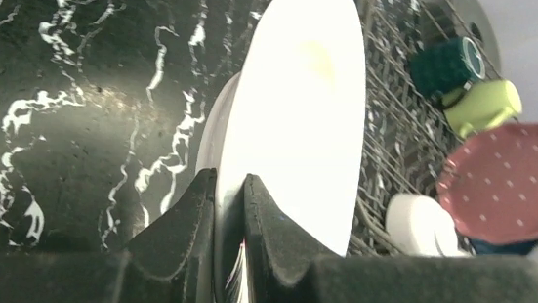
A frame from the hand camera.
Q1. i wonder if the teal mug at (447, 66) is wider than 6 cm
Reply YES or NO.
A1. YES

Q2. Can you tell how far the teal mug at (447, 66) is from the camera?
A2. 66.3 cm.

